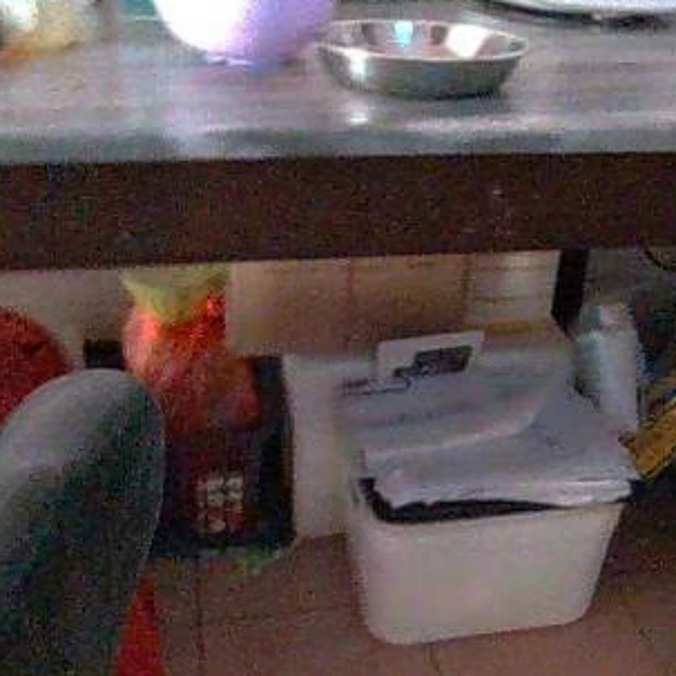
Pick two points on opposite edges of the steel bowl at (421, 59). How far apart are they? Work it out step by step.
Physical size ≈ 12.9 cm
Endpoints: (322, 59), (518, 59)
Size in pixels = 518 - 322 = 196 px
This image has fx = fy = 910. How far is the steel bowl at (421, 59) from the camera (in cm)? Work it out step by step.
Distance from the camera = focal length * physical size / size in pixels = 910 * 12.9 / 196 = 59.9 cm
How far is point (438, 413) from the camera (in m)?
1.070
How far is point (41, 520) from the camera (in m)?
0.072
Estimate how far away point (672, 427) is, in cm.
114.6
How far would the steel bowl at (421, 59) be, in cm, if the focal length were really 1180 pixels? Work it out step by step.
Distance from the camera = focal length * physical size / size in pixels = 1180 * 12.9 / 196 = 77.7 cm
